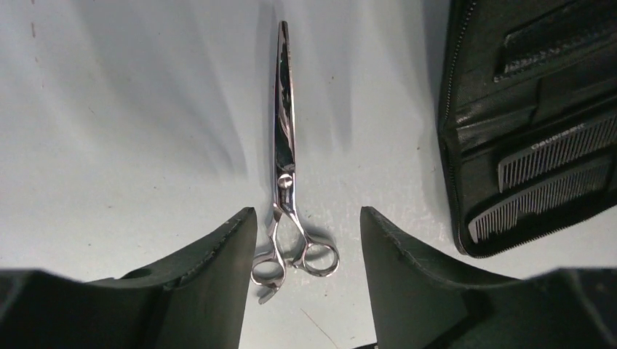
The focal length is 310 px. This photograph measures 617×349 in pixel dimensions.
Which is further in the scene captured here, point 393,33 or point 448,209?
point 448,209

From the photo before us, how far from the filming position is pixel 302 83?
0.139m

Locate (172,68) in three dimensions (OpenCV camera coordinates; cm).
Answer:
(-5.6, -4.3, 12.6)

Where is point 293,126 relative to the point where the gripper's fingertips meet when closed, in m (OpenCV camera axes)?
(-0.006, -0.042, -0.002)

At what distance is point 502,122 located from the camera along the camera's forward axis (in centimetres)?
16.0

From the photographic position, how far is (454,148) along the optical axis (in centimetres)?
16.1

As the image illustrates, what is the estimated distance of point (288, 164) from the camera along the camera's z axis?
6.14 inches

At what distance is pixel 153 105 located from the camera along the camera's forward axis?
0.132 metres

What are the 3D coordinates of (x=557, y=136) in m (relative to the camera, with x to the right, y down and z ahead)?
(0.133, -0.021, 0.167)

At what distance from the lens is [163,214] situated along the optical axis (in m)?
0.161

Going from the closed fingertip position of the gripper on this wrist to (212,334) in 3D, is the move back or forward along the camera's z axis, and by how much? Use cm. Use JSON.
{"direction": "back", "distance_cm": 7.0}

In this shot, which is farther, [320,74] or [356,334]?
[356,334]

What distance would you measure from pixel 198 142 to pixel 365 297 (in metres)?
0.164

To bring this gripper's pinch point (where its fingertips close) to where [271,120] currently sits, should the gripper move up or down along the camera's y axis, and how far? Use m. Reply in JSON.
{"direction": "up", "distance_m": 0.044}

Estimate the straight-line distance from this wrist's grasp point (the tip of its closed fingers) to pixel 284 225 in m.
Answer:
0.035

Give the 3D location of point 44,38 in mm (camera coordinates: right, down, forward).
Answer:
(-97, -50, 113)

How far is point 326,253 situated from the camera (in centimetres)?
19.9

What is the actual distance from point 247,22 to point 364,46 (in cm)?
5.1

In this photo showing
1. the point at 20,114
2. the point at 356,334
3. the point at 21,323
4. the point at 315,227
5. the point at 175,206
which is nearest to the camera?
the point at 21,323

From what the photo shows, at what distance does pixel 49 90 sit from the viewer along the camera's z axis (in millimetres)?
122

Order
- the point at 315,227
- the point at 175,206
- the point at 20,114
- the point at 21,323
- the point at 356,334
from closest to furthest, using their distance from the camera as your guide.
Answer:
the point at 21,323, the point at 20,114, the point at 175,206, the point at 315,227, the point at 356,334

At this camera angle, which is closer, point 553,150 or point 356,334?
point 553,150

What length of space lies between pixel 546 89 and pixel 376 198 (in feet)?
0.326

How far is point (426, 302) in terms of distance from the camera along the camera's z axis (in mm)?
61

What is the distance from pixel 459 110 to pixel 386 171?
48 millimetres

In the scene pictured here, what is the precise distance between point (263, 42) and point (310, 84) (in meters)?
0.027

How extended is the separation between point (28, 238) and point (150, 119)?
3.62 inches
